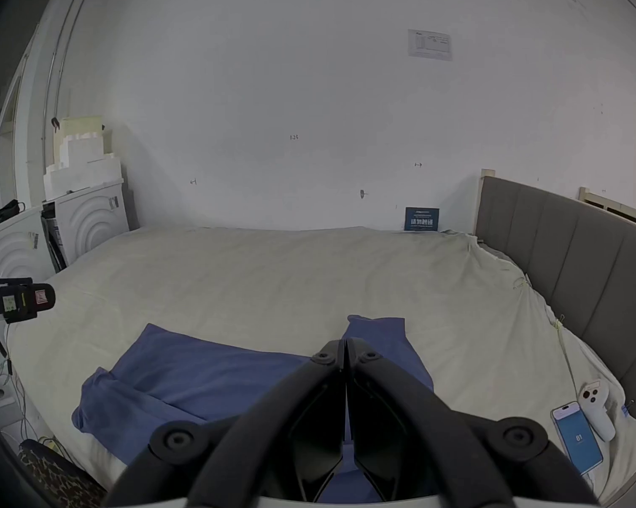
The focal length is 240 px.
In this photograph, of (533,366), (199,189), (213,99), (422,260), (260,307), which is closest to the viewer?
(533,366)

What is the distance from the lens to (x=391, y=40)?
79.8 centimetres

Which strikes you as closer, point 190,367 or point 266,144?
point 190,367

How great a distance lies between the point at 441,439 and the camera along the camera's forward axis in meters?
0.042

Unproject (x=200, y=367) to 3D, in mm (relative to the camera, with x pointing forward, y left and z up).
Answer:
(416, 239, -228)

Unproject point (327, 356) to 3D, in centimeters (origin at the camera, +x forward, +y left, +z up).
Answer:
(9.1, -0.3, -4.1)

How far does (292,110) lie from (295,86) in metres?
0.124

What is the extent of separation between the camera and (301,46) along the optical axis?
88.8 cm

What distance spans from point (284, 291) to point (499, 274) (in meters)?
0.670

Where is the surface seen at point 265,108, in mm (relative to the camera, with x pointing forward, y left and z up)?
(1051, 289, 723)

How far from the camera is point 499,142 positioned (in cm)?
88.8

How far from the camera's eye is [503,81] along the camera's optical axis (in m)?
0.743

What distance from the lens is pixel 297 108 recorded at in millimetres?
1026

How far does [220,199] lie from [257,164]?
1.014 feet

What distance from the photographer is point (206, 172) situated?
4.075 ft

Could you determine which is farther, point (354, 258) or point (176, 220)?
point (176, 220)

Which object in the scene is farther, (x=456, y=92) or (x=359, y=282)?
(x=456, y=92)

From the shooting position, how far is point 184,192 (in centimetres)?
131.9

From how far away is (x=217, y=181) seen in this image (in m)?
1.253

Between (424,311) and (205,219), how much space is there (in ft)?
4.266

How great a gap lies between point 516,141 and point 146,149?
2234 millimetres

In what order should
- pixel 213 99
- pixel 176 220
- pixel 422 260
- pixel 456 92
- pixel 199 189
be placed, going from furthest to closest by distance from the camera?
pixel 176 220 → pixel 199 189 → pixel 213 99 → pixel 456 92 → pixel 422 260

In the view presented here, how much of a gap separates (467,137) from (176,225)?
1739mm
